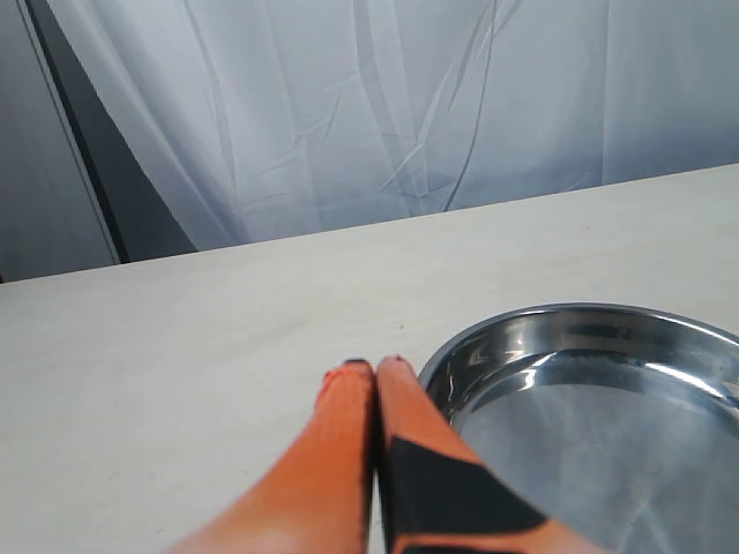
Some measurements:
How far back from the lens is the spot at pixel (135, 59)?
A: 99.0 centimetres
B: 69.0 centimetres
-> B
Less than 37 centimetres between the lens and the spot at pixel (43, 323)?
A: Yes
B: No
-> B
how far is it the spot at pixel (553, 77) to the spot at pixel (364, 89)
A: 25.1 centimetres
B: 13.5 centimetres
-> A
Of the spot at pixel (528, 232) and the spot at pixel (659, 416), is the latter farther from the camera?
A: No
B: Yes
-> A
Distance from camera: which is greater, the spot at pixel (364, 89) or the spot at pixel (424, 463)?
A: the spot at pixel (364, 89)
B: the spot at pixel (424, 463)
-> A
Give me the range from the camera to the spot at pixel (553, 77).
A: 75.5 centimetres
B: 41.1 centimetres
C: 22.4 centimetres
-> A
